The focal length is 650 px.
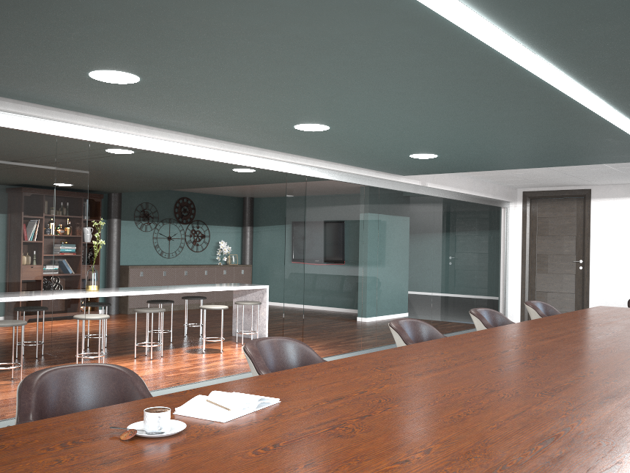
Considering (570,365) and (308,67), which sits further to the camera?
(308,67)

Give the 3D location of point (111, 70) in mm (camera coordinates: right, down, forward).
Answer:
(-998, -813, 3233)

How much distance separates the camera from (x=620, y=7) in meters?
2.22

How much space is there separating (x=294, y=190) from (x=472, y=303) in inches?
160

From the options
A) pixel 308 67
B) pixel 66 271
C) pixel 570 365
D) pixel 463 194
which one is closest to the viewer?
pixel 570 365

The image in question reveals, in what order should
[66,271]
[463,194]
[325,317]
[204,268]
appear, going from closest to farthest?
[66,271] → [325,317] → [463,194] → [204,268]

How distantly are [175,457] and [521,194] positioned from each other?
9436 mm

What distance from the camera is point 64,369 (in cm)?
223

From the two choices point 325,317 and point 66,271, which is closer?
point 66,271

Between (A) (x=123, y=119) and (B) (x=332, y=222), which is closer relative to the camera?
(A) (x=123, y=119)

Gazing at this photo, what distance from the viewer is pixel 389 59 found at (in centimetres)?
291

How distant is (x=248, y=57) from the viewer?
2.94 metres

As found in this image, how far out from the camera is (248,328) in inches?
334

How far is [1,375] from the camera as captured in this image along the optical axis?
402 centimetres

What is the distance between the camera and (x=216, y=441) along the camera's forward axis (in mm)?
1580

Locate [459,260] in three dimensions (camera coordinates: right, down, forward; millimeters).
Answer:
(1976, 330, 8806)

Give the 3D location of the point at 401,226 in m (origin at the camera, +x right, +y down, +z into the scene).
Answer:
(1.01, -0.11, 7.62)

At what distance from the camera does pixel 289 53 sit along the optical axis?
286 cm

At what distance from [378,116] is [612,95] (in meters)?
1.38

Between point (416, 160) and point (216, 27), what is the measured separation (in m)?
3.80

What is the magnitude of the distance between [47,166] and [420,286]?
4.93m

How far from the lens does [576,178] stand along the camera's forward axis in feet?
28.3

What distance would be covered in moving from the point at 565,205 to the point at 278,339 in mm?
7818
